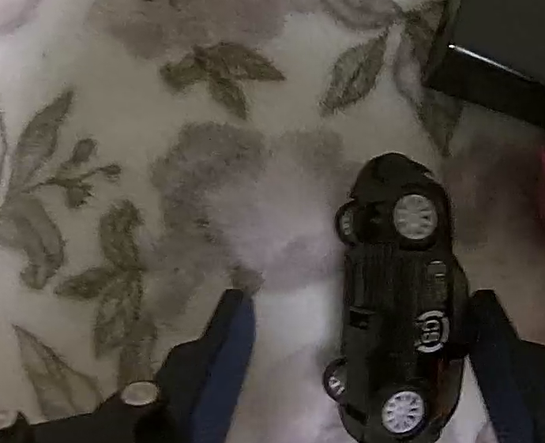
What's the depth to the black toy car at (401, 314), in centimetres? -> 10.5 centimetres
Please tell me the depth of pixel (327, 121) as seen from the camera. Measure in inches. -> 5.4 inches
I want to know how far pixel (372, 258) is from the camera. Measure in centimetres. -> 11.2 centimetres
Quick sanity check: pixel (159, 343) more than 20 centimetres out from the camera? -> no
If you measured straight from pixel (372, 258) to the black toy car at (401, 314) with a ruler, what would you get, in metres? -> 0.015 metres
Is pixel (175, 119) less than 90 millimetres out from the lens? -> no
